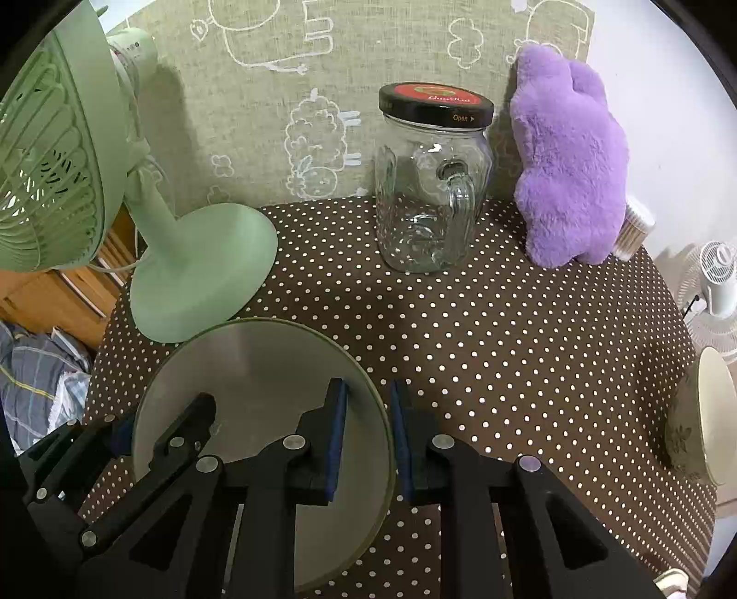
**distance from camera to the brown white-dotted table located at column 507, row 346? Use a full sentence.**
The brown white-dotted table located at column 507, row 346 has a depth from the camera of 0.193 m.

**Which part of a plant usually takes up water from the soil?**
The roots usually take up water from the soil.

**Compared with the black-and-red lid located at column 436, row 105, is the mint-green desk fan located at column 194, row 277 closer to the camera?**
No.

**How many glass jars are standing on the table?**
There is one glass jar on the table.

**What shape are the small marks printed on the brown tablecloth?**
The small marks are round dots.

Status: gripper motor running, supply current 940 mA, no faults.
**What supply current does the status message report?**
The reported supply current is 940 mA.

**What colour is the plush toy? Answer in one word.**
Purple

